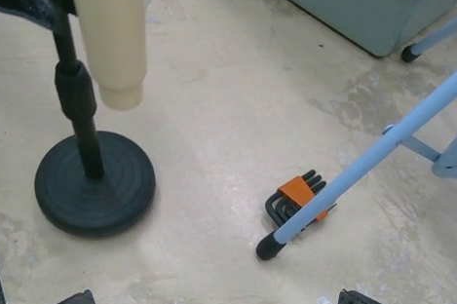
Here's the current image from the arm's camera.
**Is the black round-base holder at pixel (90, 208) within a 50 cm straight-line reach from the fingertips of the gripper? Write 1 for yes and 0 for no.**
1

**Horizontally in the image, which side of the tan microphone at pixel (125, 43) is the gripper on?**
right

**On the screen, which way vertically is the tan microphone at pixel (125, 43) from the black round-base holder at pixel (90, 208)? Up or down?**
up

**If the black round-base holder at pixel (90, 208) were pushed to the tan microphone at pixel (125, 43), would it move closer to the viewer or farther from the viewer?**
closer

